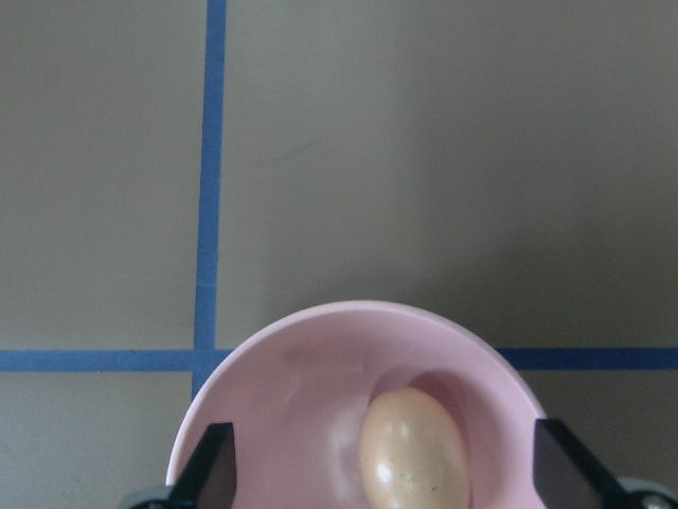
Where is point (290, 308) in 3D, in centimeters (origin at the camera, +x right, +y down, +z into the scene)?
(-2.5, 2.5, 22.9)

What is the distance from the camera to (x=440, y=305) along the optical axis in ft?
0.744

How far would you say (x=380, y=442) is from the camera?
7.45 inches

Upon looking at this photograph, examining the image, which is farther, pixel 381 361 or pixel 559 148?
pixel 559 148

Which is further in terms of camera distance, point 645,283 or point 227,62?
point 227,62

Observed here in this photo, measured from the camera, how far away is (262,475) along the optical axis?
203 millimetres

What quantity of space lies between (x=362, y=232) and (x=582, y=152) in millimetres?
112

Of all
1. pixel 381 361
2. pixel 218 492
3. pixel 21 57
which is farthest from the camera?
pixel 21 57

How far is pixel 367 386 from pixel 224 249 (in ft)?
0.302

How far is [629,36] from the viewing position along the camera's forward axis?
0.241 m

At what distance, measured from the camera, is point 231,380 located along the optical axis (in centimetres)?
18.0

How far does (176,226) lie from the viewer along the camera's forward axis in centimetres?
23.6

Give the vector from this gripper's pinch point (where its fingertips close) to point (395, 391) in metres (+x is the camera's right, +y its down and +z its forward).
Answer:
(0.010, -0.002, 0.041)

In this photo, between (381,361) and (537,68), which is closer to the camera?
(381,361)

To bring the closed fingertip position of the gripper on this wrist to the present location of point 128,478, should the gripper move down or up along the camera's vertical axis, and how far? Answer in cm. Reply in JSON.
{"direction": "down", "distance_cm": 4.3}

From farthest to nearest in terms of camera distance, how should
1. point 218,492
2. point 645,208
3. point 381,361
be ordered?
point 645,208
point 381,361
point 218,492

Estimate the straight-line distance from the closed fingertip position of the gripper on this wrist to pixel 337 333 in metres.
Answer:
0.045

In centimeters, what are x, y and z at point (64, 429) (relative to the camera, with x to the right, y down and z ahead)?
(-12.9, 8.1, 22.5)

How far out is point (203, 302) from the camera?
0.230m

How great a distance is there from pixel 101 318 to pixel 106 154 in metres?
0.080

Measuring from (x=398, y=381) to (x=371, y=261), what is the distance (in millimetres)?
56

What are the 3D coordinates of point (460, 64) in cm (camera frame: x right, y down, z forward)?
(5.8, -9.4, 24.2)

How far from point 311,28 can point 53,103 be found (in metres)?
0.136

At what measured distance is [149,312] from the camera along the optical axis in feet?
0.757

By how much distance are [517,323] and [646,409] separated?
0.067m

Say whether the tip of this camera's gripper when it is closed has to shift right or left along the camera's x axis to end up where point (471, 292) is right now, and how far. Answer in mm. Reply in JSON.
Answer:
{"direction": "right", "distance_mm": 48}

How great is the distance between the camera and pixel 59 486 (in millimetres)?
222
